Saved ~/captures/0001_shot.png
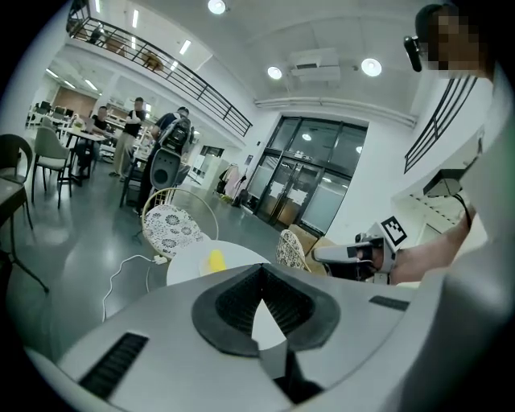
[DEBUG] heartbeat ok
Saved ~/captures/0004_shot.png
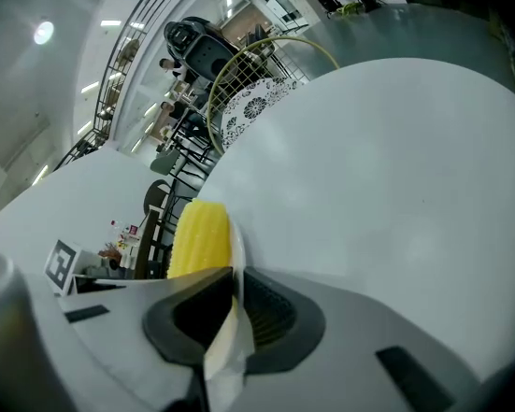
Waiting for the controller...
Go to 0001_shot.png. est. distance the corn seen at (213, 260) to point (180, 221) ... 0.57 metres
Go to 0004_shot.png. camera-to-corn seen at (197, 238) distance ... 0.12 metres
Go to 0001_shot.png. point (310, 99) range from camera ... 3.42 metres
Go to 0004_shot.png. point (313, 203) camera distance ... 0.12 metres
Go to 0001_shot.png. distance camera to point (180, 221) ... 0.79 metres
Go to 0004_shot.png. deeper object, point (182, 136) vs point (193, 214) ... point (182, 136)
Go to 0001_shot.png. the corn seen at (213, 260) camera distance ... 0.40 metres
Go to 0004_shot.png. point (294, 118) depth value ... 0.16 metres
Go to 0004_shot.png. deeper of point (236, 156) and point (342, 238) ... point (236, 156)
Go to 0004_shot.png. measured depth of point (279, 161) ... 0.16 metres
